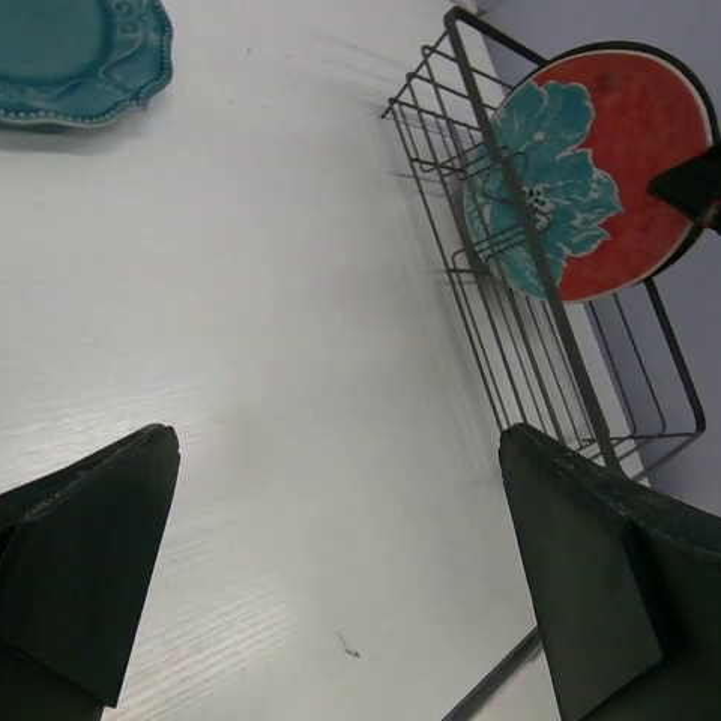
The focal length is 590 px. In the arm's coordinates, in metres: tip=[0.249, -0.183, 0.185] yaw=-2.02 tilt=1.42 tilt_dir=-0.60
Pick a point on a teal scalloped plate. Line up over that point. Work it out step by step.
Teal scalloped plate: at (78, 63)
Where the gripper would land: (89, 537)
Error right in the image ≈ -0.064 m
Error up in the image ≈ 0.252 m
Image right, in the arm's axes = (cos(yaw), sin(yaw)) = (cos(-2.02), sin(-2.02)) = (-0.434, -0.901)
Image up, in the arm's axes = (-sin(yaw), cos(yaw)) = (0.901, -0.434)
Move = error right × image right + error up × image up = -0.064 × (-0.434, -0.901) + 0.252 × (0.901, -0.434) = (0.255, -0.052) m
Goal = tip + move = (0.249, -0.183) + (0.255, -0.052) = (0.504, -0.235) m
Length of the move = √(0.255² + (-0.052)²) = 0.260 m
Lined up before the move (within 0.02 m)? 0.260 ≥ 0.02, so no
